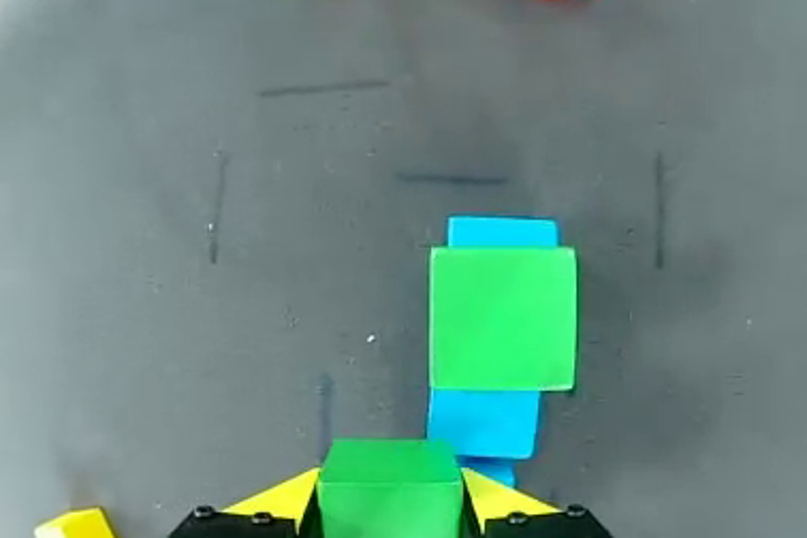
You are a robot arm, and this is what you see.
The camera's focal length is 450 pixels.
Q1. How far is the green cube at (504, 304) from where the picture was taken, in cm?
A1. Its depth is about 8.9 cm.

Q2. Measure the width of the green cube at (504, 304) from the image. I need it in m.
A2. I'd estimate 0.030 m.

